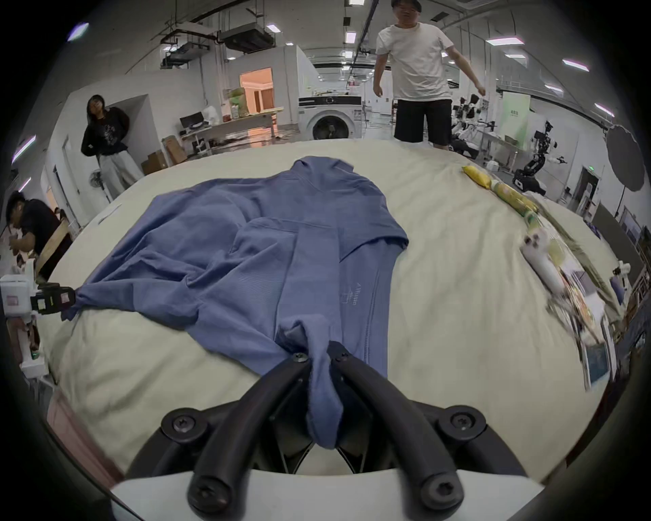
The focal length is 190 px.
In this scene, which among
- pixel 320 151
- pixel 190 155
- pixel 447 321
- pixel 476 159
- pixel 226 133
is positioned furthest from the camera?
pixel 190 155

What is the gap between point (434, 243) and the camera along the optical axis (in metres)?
0.250

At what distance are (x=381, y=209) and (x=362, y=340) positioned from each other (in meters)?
0.205

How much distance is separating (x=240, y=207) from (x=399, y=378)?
12.31 inches

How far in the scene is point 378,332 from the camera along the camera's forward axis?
162mm

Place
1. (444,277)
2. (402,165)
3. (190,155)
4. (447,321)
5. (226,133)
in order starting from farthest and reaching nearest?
(190,155) → (226,133) → (402,165) → (444,277) → (447,321)

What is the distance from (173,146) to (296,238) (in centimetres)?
601.5

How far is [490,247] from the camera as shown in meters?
0.240

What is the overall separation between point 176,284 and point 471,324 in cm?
30.9

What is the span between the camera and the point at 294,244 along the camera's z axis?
0.743ft

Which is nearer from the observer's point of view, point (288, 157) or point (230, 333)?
point (230, 333)

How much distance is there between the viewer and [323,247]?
225mm

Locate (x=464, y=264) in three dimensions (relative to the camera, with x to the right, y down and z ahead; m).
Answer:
(0.187, 0.005, 0.218)

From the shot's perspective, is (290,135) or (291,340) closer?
(291,340)

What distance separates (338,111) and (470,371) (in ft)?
6.427

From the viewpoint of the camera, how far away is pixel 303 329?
10.8cm

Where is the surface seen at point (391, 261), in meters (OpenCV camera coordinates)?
(0.079, 0.001, 0.222)

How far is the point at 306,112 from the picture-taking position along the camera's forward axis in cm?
144.1

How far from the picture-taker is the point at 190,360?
145mm

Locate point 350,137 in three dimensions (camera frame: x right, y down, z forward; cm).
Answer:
(23.6, -119.4, 161.4)

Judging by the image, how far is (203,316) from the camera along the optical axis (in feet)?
0.435

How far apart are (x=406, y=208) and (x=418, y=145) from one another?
0.722 m

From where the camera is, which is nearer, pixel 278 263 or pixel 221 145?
pixel 278 263
